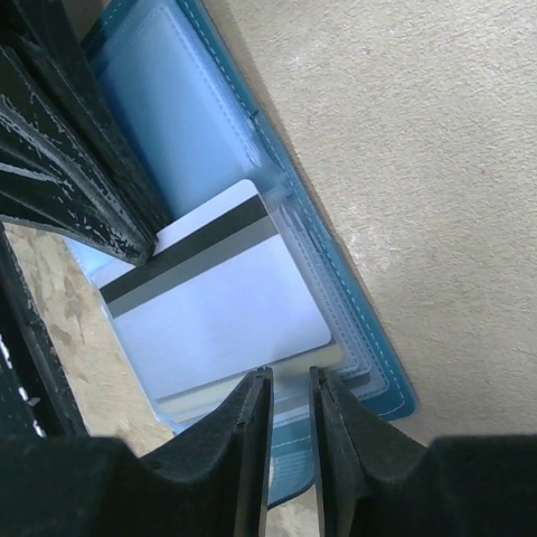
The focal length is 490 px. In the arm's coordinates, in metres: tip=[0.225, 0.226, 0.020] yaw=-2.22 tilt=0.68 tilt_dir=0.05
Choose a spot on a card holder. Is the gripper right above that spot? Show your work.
Card holder: at (179, 97)
Where the gripper would land: (305, 379)
Gap right in the picture ~ -0.039 m
Gap up in the picture ~ 0.087 m
Picture right, in the arm's axes = (cos(yaw), sin(yaw)) = (cos(-2.22), sin(-2.22)) = (-0.605, -0.797)
Picture up, in the arm's axes = (-sin(yaw), cos(yaw)) = (0.797, -0.605)
Move = gap right * picture right + gap up * picture up = -0.039 * (-0.605, -0.797) + 0.087 * (0.797, -0.605) = (0.093, -0.022) m
New position = tip + move = (0.225, 0.226) + (0.093, -0.022) = (0.318, 0.204) m
Distance to move = sqrt(0.093**2 + (-0.022)**2) = 0.096 m
Lined up (within 0.02 m)? 0.096 >= 0.02, so no
